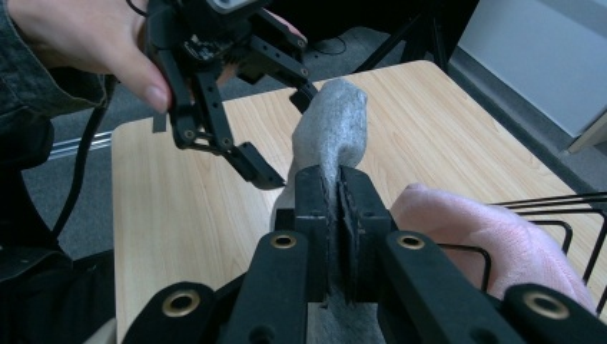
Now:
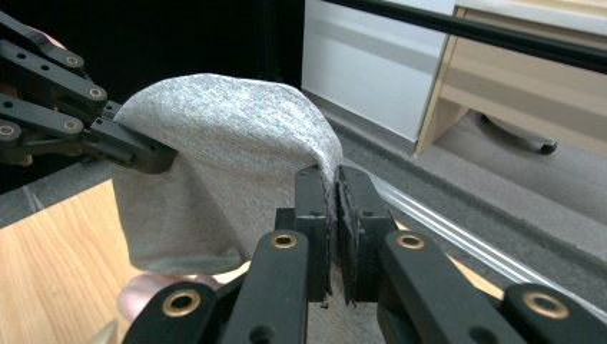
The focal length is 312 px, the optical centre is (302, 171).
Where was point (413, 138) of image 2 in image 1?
[574, 132]
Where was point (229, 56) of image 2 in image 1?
out of view
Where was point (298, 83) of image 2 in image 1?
[456, 36]
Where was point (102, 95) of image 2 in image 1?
moved
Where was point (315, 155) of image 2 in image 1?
moved
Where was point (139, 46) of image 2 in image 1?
out of view
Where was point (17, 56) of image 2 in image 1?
moved
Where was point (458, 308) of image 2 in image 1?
on the gripper
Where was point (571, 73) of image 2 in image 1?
out of view
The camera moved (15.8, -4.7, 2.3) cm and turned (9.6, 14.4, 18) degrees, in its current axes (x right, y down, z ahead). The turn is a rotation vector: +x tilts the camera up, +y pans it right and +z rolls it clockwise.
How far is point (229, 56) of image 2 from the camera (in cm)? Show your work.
Same point in image 1: out of view, so can't triangulate
Depth by eye ≈ 148.1 cm
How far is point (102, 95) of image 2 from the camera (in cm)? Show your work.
Same point in image 1: it moved, so can't triangulate
Depth by eye ≈ 16.5 cm
